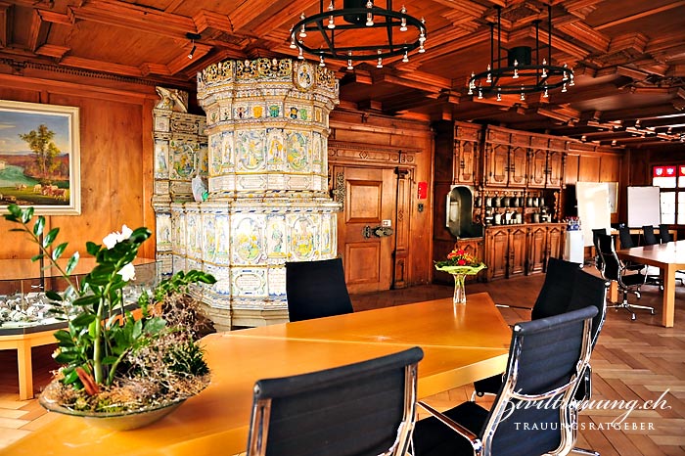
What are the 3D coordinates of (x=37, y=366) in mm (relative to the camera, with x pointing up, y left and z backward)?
(-1227, 2702, -4188)

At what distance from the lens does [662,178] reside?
12.8 meters

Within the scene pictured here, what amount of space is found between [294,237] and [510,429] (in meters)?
3.89

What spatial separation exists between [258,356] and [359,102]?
5879 millimetres

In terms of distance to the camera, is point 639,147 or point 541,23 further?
point 639,147

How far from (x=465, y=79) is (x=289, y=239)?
3.18 metres

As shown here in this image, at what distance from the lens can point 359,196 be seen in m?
7.66

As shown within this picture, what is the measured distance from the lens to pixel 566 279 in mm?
2916

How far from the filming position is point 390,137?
319 inches

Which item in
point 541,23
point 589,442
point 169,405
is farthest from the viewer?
point 541,23

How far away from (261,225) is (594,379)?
11.8ft

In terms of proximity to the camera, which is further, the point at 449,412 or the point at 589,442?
the point at 589,442

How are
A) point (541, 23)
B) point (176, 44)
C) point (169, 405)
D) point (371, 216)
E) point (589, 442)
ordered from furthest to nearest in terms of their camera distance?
point (371, 216) > point (176, 44) > point (541, 23) > point (589, 442) > point (169, 405)

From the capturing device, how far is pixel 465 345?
2295mm

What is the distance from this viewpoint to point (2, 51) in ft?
16.4

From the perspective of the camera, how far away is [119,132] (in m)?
5.96

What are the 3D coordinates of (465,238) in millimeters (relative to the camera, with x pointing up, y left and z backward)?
(-185, -2210, -8500)

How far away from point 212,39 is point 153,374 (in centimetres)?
406

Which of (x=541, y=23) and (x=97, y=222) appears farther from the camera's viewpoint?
(x=97, y=222)

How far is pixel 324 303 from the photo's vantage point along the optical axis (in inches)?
121

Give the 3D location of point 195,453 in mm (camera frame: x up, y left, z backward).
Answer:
(-662, 432, -1386)

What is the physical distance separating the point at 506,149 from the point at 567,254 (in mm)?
3094

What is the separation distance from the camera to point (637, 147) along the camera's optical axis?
13.0 m
